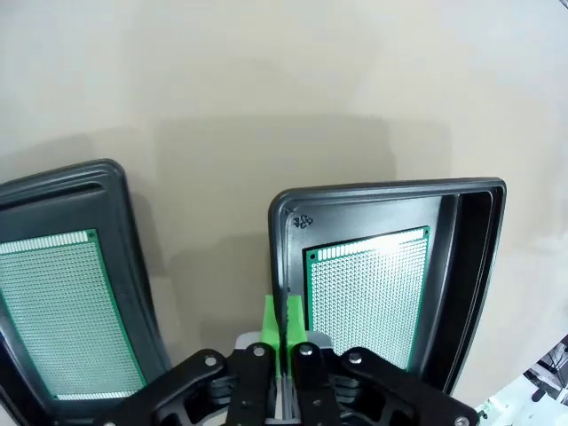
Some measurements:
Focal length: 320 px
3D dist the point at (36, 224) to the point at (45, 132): 5cm.
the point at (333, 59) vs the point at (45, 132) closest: The point at (45, 132).
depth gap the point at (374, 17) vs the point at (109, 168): 5cm.
